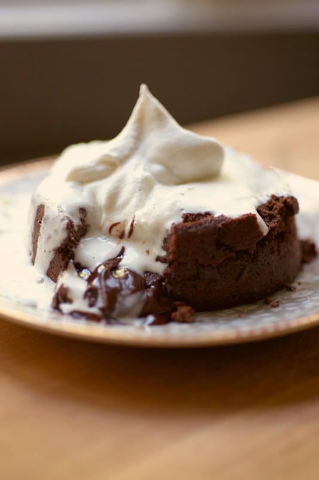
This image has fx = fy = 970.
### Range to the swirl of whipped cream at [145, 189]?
The camera is 28.3 centimetres from the swirl of whipped cream at [145, 189].

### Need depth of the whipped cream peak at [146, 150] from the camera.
Roughly 29.7 centimetres from the viewpoint.

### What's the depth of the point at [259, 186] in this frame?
I'd estimate 29.5 centimetres.

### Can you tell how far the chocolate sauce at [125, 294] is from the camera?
That's 26.1 centimetres.

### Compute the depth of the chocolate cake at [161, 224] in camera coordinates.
Looks like 27.2 centimetres.

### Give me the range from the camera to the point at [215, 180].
I'd estimate 29.0 centimetres.

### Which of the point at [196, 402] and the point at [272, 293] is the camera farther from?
The point at [272, 293], it's more distant.

